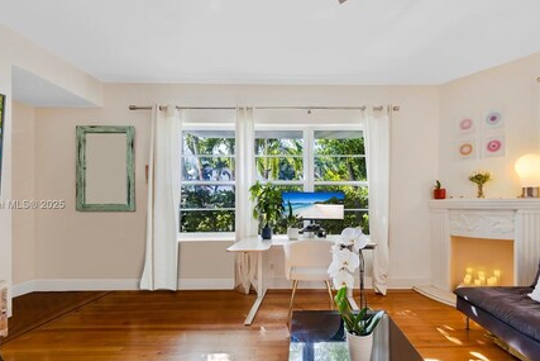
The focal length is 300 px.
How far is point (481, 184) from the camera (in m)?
3.243
